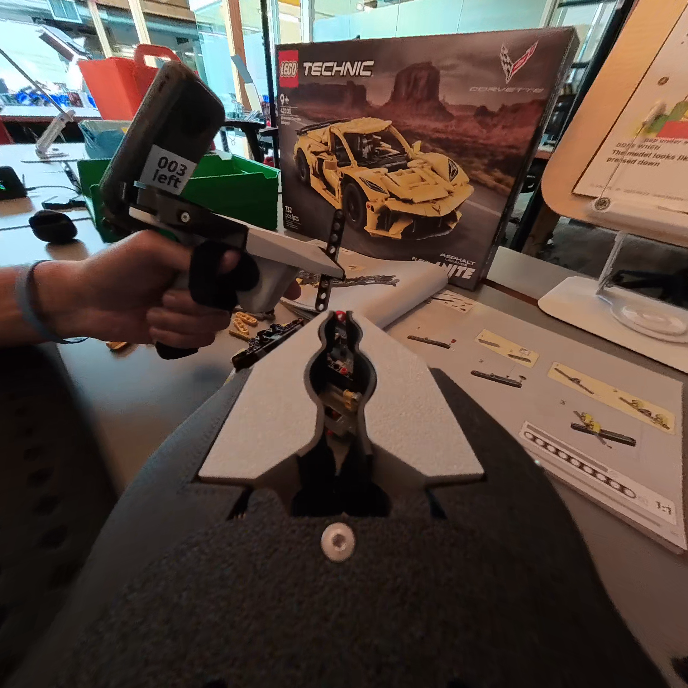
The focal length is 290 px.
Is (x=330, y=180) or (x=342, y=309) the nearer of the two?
(x=342, y=309)

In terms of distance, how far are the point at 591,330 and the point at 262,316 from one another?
394 mm

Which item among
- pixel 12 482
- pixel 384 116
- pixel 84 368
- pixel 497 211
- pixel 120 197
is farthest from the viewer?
pixel 384 116

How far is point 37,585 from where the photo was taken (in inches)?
5.21

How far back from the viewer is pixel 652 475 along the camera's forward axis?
0.690 ft

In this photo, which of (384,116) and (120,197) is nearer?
(120,197)

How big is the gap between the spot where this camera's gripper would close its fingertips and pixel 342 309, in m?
0.161

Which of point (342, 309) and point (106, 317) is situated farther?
point (342, 309)

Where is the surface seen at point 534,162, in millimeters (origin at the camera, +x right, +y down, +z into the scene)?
(946, -902, 1434)

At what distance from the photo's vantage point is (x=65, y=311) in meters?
0.220

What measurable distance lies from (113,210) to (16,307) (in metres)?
0.101

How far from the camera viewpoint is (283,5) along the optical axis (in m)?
4.542

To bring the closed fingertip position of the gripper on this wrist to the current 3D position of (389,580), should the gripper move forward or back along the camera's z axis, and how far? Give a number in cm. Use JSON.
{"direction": "back", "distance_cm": 10.7}

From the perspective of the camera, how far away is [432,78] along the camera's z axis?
0.330 meters

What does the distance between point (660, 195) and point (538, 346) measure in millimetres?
170

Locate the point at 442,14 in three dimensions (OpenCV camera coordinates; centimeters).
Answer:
(110.6, -370.2, 324.7)

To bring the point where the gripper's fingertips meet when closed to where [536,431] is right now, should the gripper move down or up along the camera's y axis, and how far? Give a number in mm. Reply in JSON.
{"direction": "down", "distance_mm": 87}

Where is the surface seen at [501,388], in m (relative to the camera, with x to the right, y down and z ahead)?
(0.146, 0.042, 0.269)

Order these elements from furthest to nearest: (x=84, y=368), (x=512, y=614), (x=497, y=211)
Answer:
(x=497, y=211)
(x=84, y=368)
(x=512, y=614)

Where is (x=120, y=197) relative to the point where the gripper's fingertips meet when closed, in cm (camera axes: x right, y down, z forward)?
(-16.2, -9.1, 5.7)

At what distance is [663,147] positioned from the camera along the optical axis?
26.8 cm

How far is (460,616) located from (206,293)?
201 millimetres

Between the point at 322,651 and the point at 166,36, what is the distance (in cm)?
705.1

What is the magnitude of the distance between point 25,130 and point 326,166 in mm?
3089

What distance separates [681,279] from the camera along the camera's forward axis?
5.257ft

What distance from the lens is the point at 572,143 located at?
0.315 m

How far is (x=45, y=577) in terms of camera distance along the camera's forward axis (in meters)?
0.135
